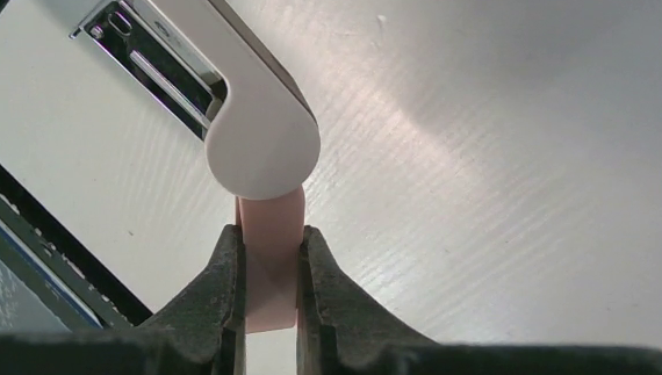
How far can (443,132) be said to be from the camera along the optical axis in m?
0.173

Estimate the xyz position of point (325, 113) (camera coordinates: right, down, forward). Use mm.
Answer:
(-2, -28, 192)

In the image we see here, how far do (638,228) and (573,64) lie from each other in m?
0.055

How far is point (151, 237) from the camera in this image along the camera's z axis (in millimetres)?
309

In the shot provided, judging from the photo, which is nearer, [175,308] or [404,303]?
[175,308]

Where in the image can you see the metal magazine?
(155, 62)

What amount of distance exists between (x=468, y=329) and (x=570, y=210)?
74mm

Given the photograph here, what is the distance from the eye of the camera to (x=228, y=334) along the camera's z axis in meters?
0.072

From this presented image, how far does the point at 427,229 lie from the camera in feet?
0.649

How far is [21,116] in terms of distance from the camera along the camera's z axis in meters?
0.313

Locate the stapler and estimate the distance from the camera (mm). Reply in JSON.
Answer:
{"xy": [192, 21], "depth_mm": 99}

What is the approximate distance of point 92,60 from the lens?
24.5cm

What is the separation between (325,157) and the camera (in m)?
0.203

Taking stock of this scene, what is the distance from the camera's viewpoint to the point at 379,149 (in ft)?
0.619

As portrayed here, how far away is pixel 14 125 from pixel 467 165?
307 millimetres

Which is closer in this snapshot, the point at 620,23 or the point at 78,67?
the point at 620,23

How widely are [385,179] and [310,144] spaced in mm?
86

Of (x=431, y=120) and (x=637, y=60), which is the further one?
(x=431, y=120)

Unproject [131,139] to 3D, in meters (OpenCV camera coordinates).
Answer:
(-0.109, -0.026, 0.264)
